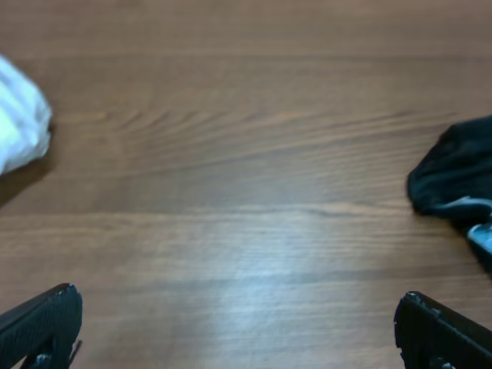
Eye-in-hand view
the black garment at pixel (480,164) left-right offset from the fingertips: 275 millimetres to the right
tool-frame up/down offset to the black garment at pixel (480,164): 73 millimetres down
